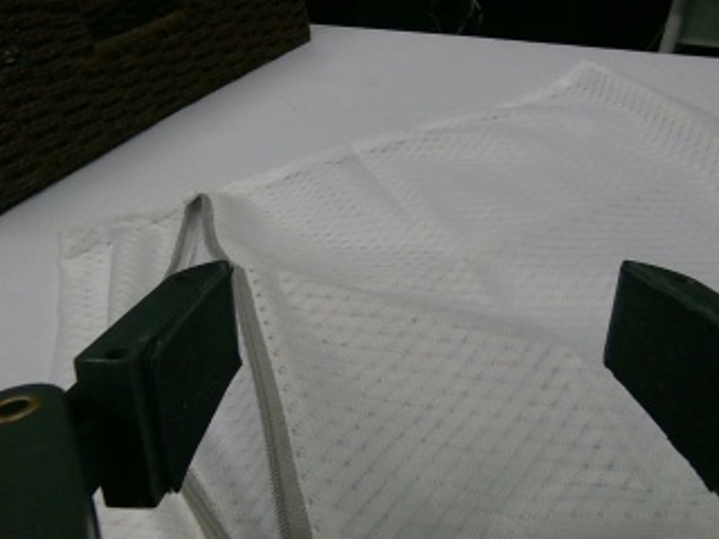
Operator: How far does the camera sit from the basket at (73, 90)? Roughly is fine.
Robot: Close to 14 in.
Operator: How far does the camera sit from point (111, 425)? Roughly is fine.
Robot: Close to 3 in.
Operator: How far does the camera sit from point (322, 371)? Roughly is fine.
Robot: Close to 6 in.
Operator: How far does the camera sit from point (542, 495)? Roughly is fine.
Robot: Close to 6 in.
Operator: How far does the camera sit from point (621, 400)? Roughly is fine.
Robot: Close to 7 in.
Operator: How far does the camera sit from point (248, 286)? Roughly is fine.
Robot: Close to 7 in.
